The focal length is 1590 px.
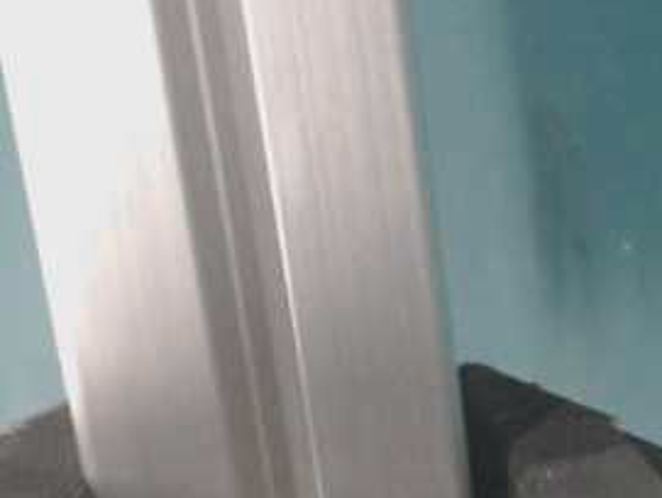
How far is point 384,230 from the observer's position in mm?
125

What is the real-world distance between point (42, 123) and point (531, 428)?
46 mm

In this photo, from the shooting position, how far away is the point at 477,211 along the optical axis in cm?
28.7

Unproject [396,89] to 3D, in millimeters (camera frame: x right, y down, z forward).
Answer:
(5, -12, 123)

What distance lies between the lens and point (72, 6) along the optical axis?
0.398 ft

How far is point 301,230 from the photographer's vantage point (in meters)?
0.125

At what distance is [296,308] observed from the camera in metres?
0.127

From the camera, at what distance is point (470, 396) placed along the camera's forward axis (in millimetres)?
140

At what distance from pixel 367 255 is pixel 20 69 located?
0.030 m

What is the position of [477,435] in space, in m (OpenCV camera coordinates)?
(0.012, 0.016, 0.132)

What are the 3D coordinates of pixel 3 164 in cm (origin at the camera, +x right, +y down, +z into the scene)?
(-6.1, -1.6, 29.5)

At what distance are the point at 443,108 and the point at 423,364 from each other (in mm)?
158

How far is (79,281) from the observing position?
12.6 centimetres

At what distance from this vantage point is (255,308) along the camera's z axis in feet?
0.418

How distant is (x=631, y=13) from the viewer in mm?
276
